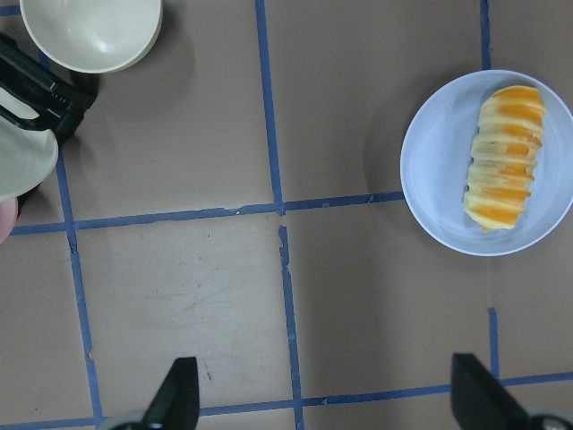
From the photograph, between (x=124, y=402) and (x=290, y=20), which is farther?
(x=124, y=402)

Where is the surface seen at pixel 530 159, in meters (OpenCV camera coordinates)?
(0.250, -0.060, 0.429)

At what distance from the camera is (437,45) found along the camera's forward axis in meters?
0.459

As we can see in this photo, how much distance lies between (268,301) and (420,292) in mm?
180

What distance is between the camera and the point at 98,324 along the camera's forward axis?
1.605ft

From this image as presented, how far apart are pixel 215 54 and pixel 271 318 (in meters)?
0.307

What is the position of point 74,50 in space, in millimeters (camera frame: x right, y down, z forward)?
(-223, -173, 431)

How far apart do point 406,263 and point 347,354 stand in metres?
0.129

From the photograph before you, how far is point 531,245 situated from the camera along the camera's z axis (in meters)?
0.487

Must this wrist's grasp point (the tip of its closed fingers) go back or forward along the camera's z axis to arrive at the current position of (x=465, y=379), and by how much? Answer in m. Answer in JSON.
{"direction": "back", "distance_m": 0.026}

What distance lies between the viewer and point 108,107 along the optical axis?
461 mm

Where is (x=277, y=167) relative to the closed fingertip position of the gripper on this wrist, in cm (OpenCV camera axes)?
(-2.5, -11.3, 31.1)

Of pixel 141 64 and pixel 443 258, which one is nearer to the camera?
pixel 141 64

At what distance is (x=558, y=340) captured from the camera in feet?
1.640

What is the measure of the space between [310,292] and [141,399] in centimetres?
24.3

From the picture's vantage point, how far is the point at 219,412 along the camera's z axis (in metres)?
0.504

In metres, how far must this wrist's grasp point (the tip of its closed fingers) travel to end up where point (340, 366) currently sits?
0.365

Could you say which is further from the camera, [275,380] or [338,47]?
[275,380]

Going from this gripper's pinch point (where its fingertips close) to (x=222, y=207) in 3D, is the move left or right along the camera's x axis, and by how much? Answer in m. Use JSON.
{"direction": "left", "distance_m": 0.089}

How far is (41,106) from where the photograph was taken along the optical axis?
1.424 feet

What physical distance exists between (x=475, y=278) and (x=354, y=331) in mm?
157

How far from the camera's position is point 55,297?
48.5cm

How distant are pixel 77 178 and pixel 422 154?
0.390 m

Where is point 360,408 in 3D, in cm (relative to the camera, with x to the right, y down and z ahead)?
(8.7, 23.4, 50.6)

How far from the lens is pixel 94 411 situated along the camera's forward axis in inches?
19.74
